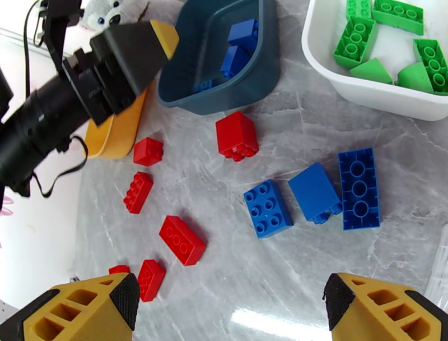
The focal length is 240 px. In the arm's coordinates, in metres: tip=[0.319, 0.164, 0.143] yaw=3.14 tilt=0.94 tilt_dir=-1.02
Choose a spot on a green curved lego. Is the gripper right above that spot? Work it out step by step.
Green curved lego: pixel (360, 8)
Spot straight below the gripper: (319, 258)
Offset right in the picture ≈ 0.106 m
Offset up in the picture ≈ 0.247 m
Picture right, in the arm's axes = (cos(yaw), sin(yaw)) = (cos(3.14), sin(3.14)) = (-1.000, 0.002)
Picture up, in the arm's axes = (-sin(yaw), cos(yaw)) = (-0.002, -1.000)
Move = offset right × picture right + offset up × picture up = 0.106 × (-1.000, 0.002) + 0.247 × (-0.002, -1.000) = (-0.106, -0.247) m
New position = tip + move = (0.319, 0.164) + (-0.106, -0.247) = (0.213, -0.083) m
Length of the move = √((-0.106)² + (-0.247)²) = 0.269 m
Lined up (within 0.02 m)? 0.269 ≥ 0.02, so no
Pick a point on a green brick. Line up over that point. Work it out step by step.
Green brick: pixel (357, 41)
Spot straight below the gripper: (319, 258)
Offset right in the picture ≈ 0.082 m
Offset up in the picture ≈ 0.204 m
Picture right, in the arm's axes = (cos(yaw), sin(yaw)) = (cos(3.14), sin(3.14)) = (-1.000, 0.002)
Picture up, in the arm's axes = (-sin(yaw), cos(yaw)) = (-0.002, -1.000)
Move = offset right × picture right + offset up × picture up = 0.082 × (-1.000, 0.002) + 0.204 × (-0.002, -1.000) = (-0.082, -0.204) m
New position = tip + move = (0.319, 0.164) + (-0.082, -0.204) = (0.237, -0.040) m
Length of the move = √((-0.082)² + (-0.204)²) = 0.220 m
Lined up before moving (within 0.02 m)? 0.220 ≥ 0.02, so no
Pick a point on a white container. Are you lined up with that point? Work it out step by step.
White container: pixel (325, 22)
Spot straight below the gripper: (319, 258)
Offset right in the picture ≈ 0.058 m
Offset up in the picture ≈ 0.221 m
Picture right, in the arm's axes = (cos(yaw), sin(yaw)) = (cos(3.14), sin(3.14)) = (-1.000, 0.002)
Picture up, in the arm's axes = (-sin(yaw), cos(yaw)) = (-0.002, -1.000)
Move = offset right × picture right + offset up × picture up = 0.058 × (-1.000, 0.002) + 0.221 × (-0.002, -1.000) = (-0.058, -0.221) m
New position = tip + move = (0.319, 0.164) + (-0.058, -0.221) = (0.261, -0.057) m
Length of the move = √((-0.058)² + (-0.221)²) = 0.228 m
Lined up (within 0.02 m)? 0.228 ≥ 0.02, so no
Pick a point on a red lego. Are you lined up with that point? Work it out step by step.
Red lego: pixel (184, 243)
Spot straight below the gripper: (319, 258)
Offset right in the picture ≈ -0.151 m
Offset up in the picture ≈ 0.018 m
Picture right, in the arm's axes = (cos(yaw), sin(yaw)) = (cos(3.14), sin(3.14)) = (-1.000, 0.002)
Picture up, in the arm's axes = (-sin(yaw), cos(yaw)) = (-0.002, -1.000)
Move = offset right × picture right + offset up × picture up = -0.151 × (-1.000, 0.002) + 0.018 × (-0.002, -1.000) = (0.151, -0.018) m
New position = tip + move = (0.319, 0.164) + (0.151, -0.018) = (0.470, 0.146) m
Length of the move = √(0.151² + (-0.018)²) = 0.152 m
Lined up (within 0.02 m)? 0.152 ≥ 0.02, so no
